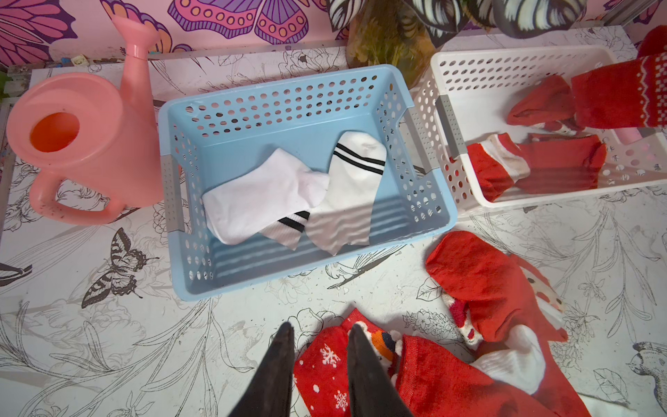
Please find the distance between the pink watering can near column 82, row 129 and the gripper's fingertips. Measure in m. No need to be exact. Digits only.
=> 0.27
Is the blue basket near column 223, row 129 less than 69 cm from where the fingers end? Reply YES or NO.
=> YES
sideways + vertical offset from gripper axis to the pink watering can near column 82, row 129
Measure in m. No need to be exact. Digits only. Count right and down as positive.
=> [-0.22, -0.05]
